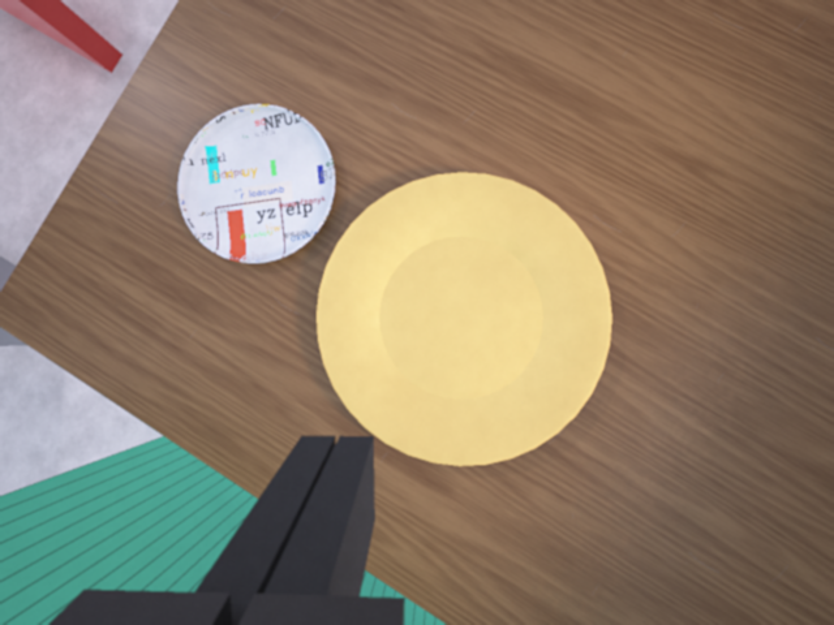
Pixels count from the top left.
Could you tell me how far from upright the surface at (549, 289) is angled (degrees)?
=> 72
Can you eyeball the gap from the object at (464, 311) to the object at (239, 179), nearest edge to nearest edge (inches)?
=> 1.0
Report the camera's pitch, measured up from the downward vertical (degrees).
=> 5
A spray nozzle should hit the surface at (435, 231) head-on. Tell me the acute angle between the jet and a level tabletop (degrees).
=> 72
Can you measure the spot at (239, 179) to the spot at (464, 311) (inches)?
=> 9.5
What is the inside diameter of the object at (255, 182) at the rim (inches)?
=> 5.6
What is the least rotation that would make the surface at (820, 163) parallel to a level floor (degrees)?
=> 0
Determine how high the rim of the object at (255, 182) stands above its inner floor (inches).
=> 0.3
